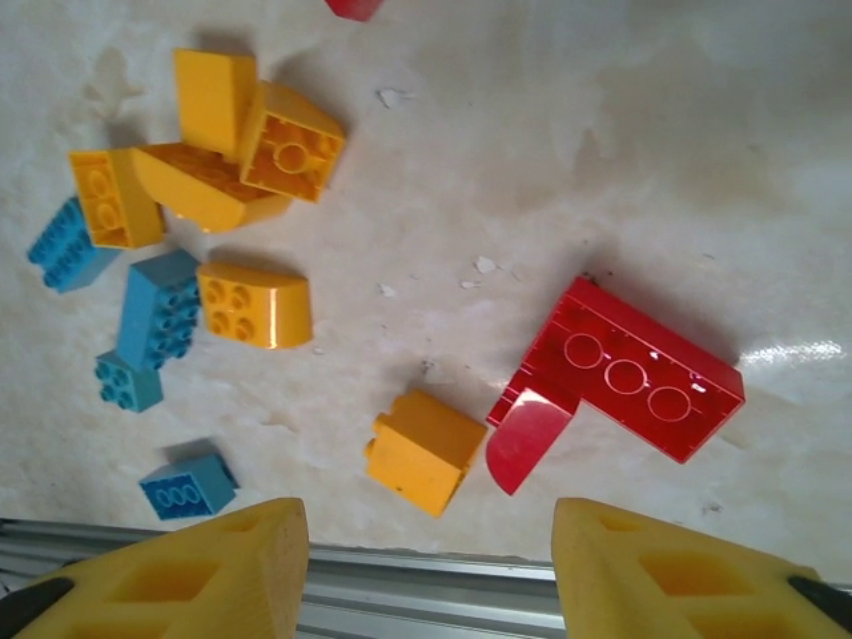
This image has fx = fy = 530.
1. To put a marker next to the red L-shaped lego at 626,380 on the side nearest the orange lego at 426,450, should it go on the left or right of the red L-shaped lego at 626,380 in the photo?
left
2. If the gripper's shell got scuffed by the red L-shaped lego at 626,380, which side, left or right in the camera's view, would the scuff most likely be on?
right
